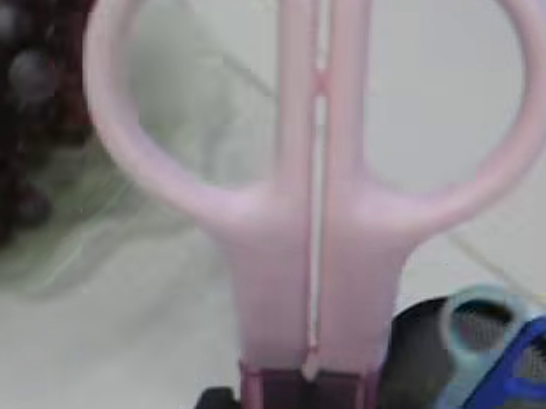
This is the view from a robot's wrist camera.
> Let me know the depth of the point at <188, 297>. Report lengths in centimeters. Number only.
40.4
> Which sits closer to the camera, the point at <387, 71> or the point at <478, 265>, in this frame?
point at <478, 265>
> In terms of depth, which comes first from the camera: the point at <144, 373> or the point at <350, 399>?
point at <350, 399>
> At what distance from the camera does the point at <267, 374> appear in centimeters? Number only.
10.8
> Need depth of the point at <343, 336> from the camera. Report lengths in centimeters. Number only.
10.7
